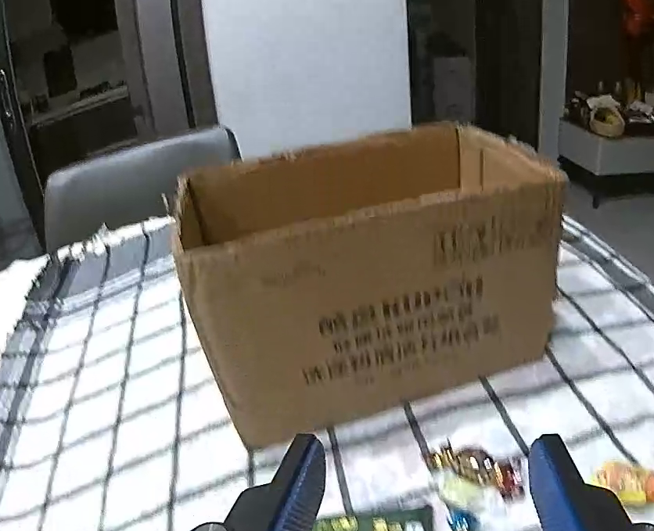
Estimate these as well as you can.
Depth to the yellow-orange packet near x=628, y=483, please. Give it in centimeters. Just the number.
21.3
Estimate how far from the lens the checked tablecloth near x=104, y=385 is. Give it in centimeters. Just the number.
39.9
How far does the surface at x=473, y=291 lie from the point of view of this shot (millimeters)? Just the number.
286
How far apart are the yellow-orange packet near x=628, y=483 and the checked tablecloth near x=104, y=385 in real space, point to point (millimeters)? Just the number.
421
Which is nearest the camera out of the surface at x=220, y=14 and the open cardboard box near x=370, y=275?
open cardboard box near x=370, y=275
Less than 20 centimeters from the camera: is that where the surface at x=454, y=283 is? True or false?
false
